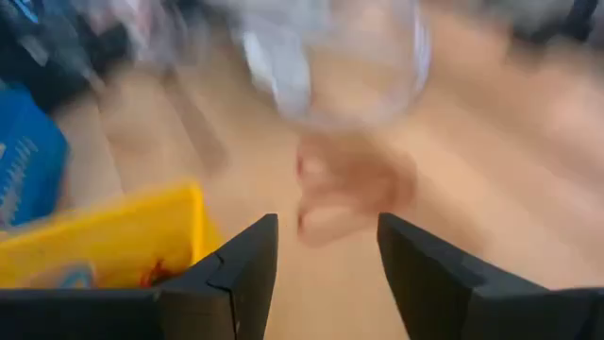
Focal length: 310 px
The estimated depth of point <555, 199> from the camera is 17.6 cm.
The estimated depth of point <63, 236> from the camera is 17.5 cm.
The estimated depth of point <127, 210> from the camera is 16.8 cm.
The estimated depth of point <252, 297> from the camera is 7.0 cm.
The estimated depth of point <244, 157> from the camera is 24.2 cm.
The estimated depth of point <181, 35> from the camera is 31.0 cm.
